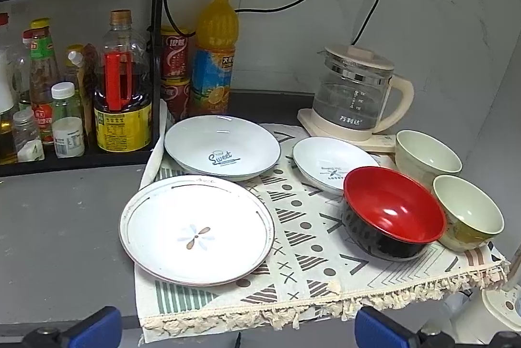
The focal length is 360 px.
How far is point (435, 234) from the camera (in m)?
0.447
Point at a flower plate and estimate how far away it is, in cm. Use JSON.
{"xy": [196, 235], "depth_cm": 46.6}
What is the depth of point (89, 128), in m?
0.557
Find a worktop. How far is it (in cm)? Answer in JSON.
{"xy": [18, 235], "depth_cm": 43.2}
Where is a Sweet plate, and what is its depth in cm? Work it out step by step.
Position in the image: (222, 147)
Endpoints: (165, 137), (279, 157)
Size in the image = sqrt((279 - 165)^2 + (157 - 137)^2) = 116 px
Real size ≈ 19.4 cm
Distance = focal length * real size / size in the image = 360 * 19.4 / 116 = 60.2 cm
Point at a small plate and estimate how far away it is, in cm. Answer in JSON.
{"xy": [328, 163], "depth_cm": 64.4}
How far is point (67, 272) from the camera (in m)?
0.402
